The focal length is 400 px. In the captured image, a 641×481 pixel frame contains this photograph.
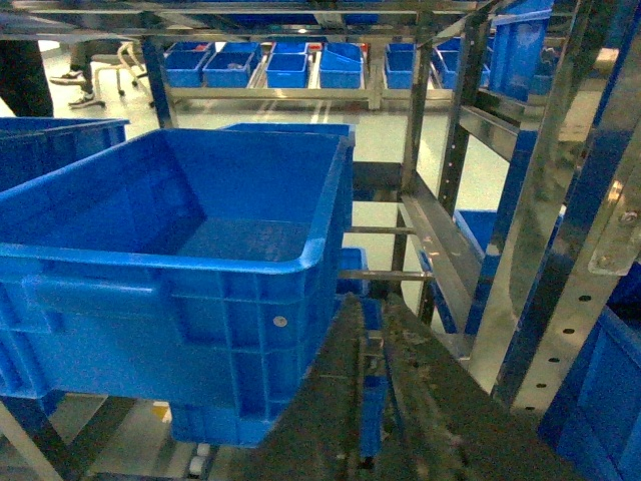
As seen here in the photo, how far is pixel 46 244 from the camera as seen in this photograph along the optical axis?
427 millimetres

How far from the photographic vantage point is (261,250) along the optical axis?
2.091 ft

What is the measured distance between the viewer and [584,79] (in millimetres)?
283

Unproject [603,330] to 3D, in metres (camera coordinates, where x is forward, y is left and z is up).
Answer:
(0.513, -0.357, -0.101)

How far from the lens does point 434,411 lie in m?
0.067

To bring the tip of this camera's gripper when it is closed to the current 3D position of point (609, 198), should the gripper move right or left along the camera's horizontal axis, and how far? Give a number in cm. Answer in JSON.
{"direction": "right", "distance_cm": 24.2}

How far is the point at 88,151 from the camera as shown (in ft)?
3.122

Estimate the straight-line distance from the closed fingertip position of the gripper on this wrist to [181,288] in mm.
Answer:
216

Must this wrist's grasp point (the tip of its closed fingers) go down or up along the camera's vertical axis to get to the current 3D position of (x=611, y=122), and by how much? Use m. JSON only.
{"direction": "up", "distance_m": 0.134}

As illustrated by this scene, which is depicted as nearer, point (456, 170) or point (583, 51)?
point (583, 51)

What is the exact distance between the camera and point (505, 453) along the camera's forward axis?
0.210 feet

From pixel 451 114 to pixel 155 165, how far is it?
0.690 meters

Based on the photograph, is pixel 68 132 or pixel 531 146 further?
pixel 68 132

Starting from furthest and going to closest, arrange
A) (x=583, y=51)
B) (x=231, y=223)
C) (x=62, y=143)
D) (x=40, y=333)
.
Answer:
1. (x=62, y=143)
2. (x=231, y=223)
3. (x=40, y=333)
4. (x=583, y=51)

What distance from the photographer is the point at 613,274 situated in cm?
39.8

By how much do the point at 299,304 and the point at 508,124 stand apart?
60.1 cm

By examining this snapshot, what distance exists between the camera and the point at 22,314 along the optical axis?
31.8cm

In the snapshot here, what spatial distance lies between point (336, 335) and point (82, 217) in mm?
504

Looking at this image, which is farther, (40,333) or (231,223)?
(231,223)

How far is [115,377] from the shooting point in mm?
347

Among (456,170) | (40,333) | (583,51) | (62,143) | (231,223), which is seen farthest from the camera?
(456,170)

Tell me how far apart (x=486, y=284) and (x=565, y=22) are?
0.763ft

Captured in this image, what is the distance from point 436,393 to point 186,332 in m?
0.272

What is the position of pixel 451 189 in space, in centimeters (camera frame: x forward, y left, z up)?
(106.4, -33.2, 16.4)

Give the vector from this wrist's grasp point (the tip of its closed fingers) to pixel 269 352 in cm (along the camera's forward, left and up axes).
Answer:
(20.9, 5.2, -5.5)

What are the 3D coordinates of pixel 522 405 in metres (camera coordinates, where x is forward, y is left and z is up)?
(0.527, -0.259, -0.203)

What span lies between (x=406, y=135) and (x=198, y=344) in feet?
2.819
